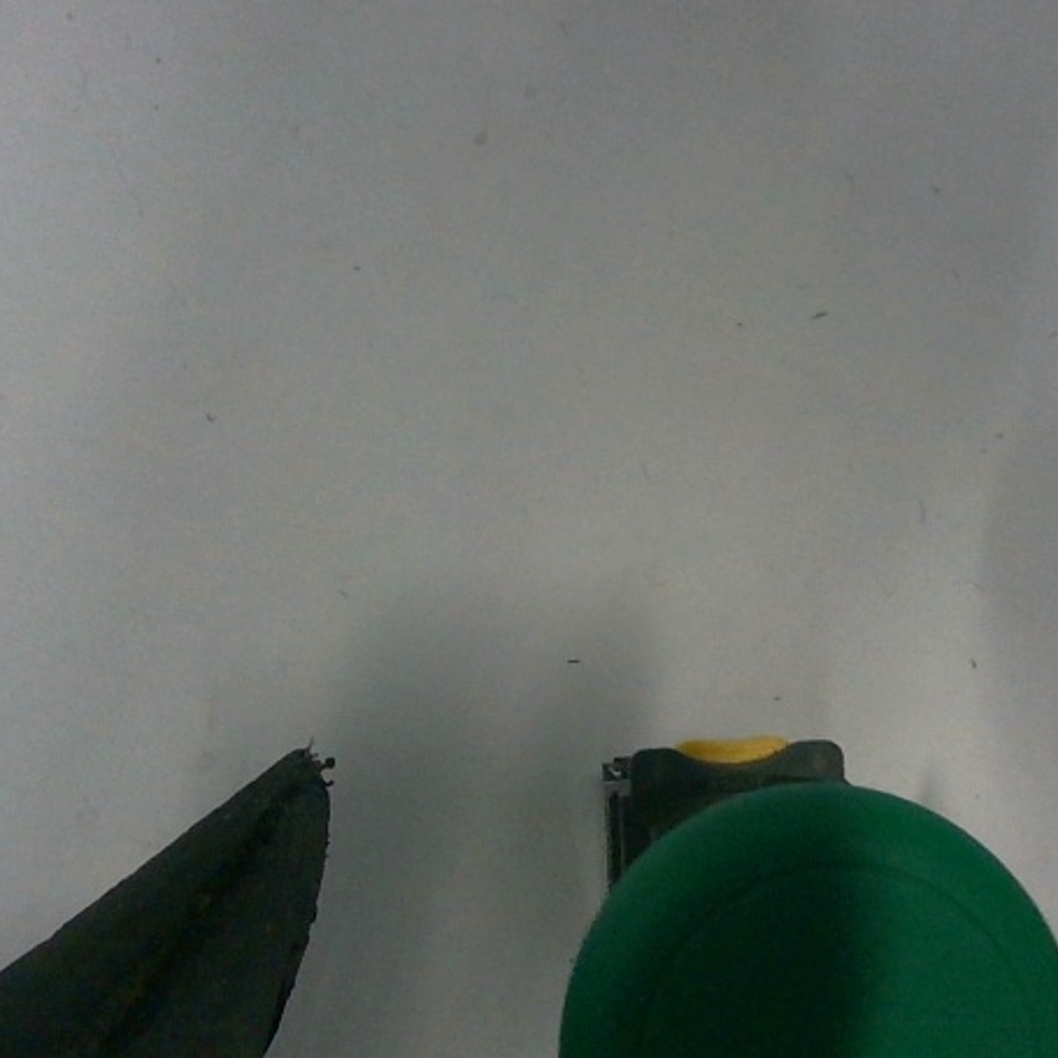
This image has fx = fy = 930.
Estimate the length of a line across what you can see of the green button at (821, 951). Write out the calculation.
Physical span ≈ 4.0 cm
Edge pixels: (582, 951), (1056, 951)
Span in pixels = 1056 − 582 = 474 px
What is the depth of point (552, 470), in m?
0.149
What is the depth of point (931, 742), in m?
0.147
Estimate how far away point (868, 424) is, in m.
0.157
